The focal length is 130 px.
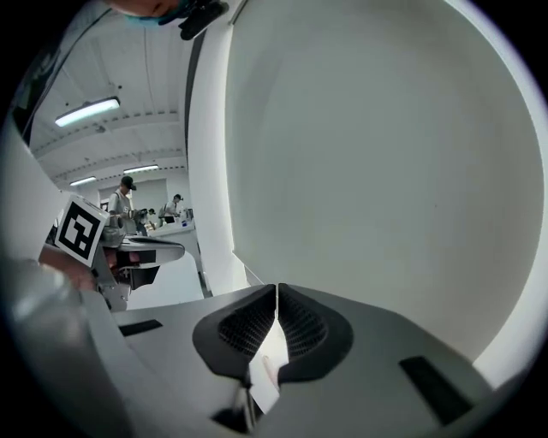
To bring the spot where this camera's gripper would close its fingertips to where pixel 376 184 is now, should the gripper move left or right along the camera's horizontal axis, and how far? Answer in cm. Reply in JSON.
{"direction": "right", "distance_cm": 10.9}

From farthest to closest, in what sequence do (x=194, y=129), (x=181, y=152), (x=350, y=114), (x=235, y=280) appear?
(x=181, y=152) → (x=235, y=280) → (x=194, y=129) → (x=350, y=114)

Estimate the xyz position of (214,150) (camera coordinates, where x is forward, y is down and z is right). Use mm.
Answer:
(582, -358, -320)

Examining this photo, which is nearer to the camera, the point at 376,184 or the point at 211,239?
the point at 376,184

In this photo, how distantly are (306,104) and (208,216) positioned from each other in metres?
0.623

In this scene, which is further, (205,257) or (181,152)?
(181,152)

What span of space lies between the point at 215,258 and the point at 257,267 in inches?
14.42

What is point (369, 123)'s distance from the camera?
0.099 metres

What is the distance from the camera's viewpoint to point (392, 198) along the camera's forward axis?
10.0cm

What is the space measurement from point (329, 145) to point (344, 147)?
0.073ft

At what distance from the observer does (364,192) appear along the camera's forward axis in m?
0.123

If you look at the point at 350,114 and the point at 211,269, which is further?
the point at 211,269

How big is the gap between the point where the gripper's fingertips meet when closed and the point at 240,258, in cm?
49.0

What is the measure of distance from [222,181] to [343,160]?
2.057 feet

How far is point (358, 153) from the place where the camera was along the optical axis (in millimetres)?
118

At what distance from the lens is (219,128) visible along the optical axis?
568mm

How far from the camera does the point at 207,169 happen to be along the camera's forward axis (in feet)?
1.921

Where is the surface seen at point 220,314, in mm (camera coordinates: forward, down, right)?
(63, 56, -33)

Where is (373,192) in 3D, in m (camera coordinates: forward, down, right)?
(0.115, -0.029, 0.101)

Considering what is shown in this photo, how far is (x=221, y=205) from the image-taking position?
642 mm

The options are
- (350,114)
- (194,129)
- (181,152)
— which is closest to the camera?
(350,114)

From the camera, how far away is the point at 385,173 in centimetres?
10.1

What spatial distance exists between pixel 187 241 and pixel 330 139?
1.859 metres

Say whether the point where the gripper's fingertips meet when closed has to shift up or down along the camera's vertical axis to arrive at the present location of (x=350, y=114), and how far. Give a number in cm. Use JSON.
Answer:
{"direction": "up", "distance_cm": 17.3}

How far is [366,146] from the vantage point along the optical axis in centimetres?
10.9

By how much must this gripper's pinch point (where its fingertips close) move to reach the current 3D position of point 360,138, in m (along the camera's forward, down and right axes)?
(0.005, -0.141, 0.098)

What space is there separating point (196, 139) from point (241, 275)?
2.641ft
